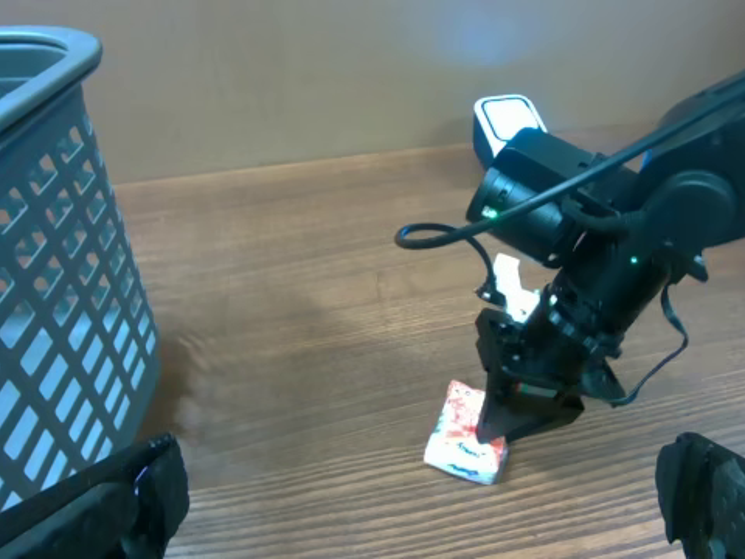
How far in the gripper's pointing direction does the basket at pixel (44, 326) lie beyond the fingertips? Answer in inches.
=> Approx. 6.5 inches.
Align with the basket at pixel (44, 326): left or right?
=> Left.
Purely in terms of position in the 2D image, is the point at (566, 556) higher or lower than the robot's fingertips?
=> Lower.
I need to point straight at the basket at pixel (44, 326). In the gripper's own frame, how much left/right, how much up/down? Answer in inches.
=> 8.4 inches left and 2.9 inches down.
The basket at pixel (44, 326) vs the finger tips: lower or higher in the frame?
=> Higher.
